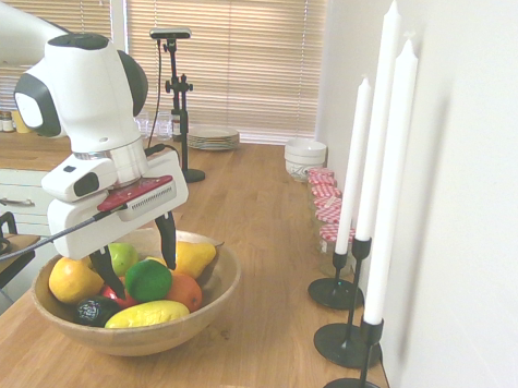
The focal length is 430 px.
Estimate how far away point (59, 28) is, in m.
0.67
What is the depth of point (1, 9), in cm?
64.4
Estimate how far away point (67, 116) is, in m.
0.50
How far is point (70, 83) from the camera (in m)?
0.48
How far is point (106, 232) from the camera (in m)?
0.56
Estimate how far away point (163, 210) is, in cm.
61.8
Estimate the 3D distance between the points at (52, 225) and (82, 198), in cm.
5.0
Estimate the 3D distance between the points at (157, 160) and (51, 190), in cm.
14.9
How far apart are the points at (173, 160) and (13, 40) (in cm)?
31.7
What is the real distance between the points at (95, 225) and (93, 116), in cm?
13.9
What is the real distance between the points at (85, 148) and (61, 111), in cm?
5.1
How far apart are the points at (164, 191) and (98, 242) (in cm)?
11.5
